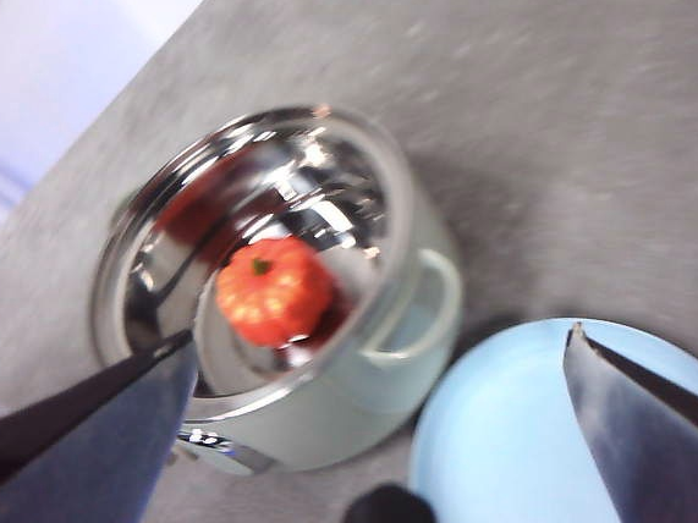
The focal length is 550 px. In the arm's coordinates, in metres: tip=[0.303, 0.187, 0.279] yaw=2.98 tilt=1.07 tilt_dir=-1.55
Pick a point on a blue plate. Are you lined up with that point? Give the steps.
Blue plate: pixel (503, 462)
Spot straight below the gripper: below the picture
Offset right in the picture ≈ -0.002 m
Offset up in the picture ≈ 0.044 m
Picture right, in the arm's axes = (cos(yaw), sin(yaw)) = (cos(2.98), sin(2.98)) = (-0.987, 0.161)
Picture up, in the arm's axes = (-sin(yaw), cos(yaw)) = (-0.161, -0.987)
Move = offset right × picture right + offset up × picture up = -0.002 × (-0.987, 0.161) + 0.044 × (-0.161, -0.987) = (-0.005, -0.044) m
Target = tip + move = (0.303, 0.187) + (-0.005, -0.044) = (0.298, 0.143) m
Distance to move = √((-0.005)² + (-0.044)²) = 0.044 m
Lined up (within 0.02 m)? 0.044 ≥ 0.02, so no
